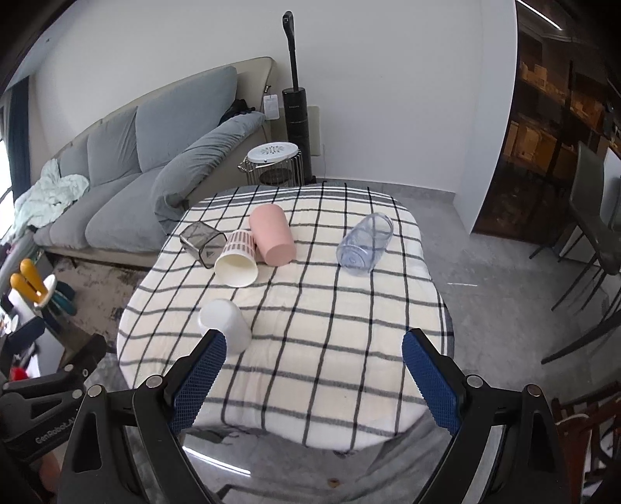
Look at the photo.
<question>First claim: the white cup near (223,315) is nearer the camera than the white lid near (274,151). Second claim: the white lid near (274,151) is nearer the camera than the white cup near (223,315). Which is true, the first claim or the second claim?</question>
<answer>The first claim.</answer>
<question>Going from the bottom of the image toward the top, which do you get to later: the pink cup near (268,221) or the black vacuum near (294,97)?</question>
<answer>The black vacuum.</answer>
<question>If a grayscale depth render shows close things white and distant things black, which would be whiter, the pink cup near (268,221) or the white cup near (223,315)?</question>
<answer>The white cup.</answer>
